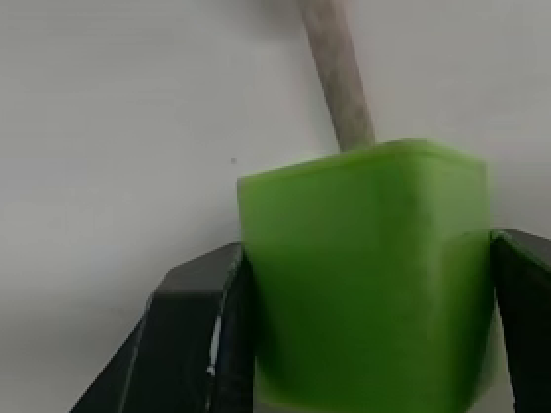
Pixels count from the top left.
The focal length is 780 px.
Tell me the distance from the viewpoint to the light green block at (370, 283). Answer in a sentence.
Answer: The range from the camera to the light green block at (370, 283) is 0.084 m.
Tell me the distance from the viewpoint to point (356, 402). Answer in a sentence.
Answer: The range from the camera to point (356, 402) is 0.086 m.
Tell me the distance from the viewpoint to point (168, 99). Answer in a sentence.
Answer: The range from the camera to point (168, 99) is 0.107 m.
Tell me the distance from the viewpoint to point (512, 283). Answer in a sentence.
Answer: The range from the camera to point (512, 283) is 0.087 m.
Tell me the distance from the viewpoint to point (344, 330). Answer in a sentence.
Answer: The range from the camera to point (344, 330) is 0.086 m.
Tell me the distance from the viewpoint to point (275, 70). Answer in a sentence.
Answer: The range from the camera to point (275, 70) is 0.106 m.
